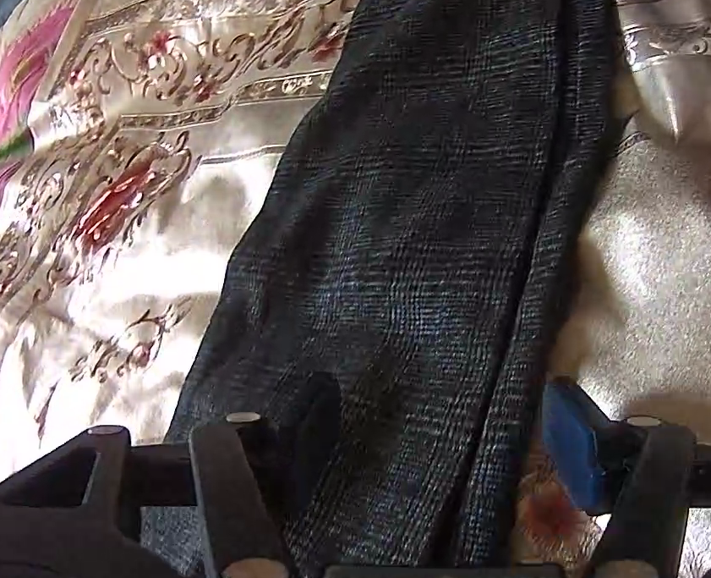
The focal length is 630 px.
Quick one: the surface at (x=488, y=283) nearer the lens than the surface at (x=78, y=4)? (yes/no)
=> Yes.
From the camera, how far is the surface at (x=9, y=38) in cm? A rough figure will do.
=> 83cm.
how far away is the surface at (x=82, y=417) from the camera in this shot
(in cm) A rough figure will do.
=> 35cm.
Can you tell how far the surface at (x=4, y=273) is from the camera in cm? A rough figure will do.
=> 54cm.
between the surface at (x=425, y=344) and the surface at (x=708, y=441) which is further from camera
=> The surface at (x=425, y=344).
